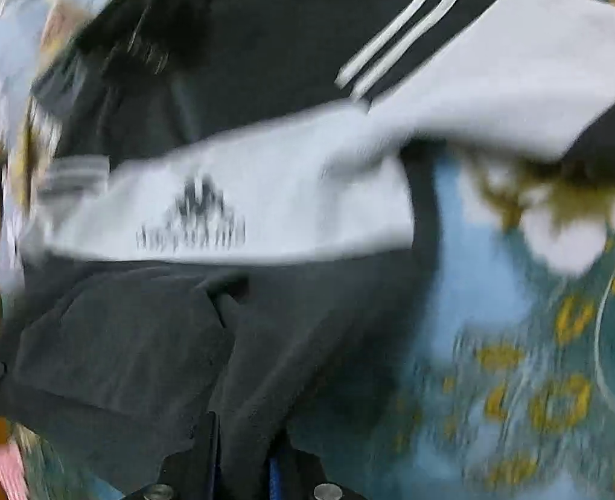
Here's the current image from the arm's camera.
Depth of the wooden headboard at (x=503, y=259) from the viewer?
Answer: No wooden headboard in view, so I can't say.
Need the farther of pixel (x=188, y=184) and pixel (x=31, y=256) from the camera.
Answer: pixel (x=31, y=256)
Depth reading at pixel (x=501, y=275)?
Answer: 20.1 centimetres
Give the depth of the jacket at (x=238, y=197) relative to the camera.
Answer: 29.5 centimetres
